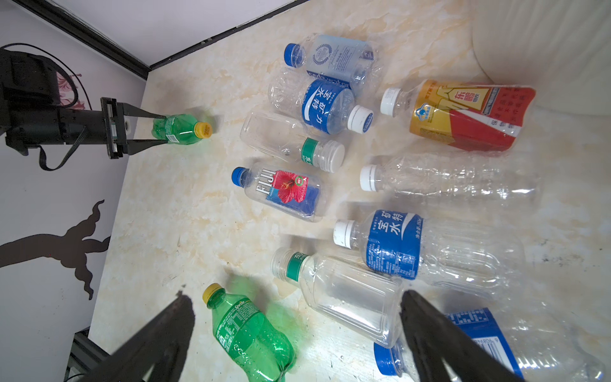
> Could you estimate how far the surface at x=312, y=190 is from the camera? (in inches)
The surface at x=312, y=190 sits about 11.0 in away.
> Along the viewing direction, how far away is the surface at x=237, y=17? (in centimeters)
About 51.1 cm.
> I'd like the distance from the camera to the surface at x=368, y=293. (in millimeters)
Close to 211 mm.
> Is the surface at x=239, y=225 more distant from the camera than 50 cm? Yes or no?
No.
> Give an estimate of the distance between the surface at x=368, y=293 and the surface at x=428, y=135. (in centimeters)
Roughly 17.4 cm in a straight line.
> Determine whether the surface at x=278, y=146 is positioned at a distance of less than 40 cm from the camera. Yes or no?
Yes.
